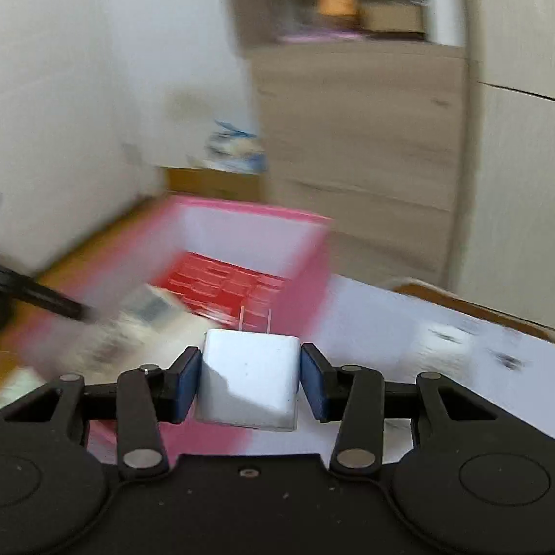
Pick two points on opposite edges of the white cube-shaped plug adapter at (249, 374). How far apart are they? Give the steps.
True span ≈ 3.5 cm
Edge pixels: (245, 427), (254, 332)
Apparent span = √((254 − 245)² + (427 − 332)²) = 95 px
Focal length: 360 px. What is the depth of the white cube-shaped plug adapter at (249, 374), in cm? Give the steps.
Depth = focal length × true span ÷ apparent span = 360 × 3.5 ÷ 95 = 13.3 cm
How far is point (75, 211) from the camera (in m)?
1.356
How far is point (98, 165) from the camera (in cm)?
138.1
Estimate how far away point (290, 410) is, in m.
0.120
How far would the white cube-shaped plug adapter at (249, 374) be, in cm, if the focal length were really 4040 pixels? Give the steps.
Depth = focal length × true span ÷ apparent span = 4040 × 3.5 ÷ 95 = 148.8 cm
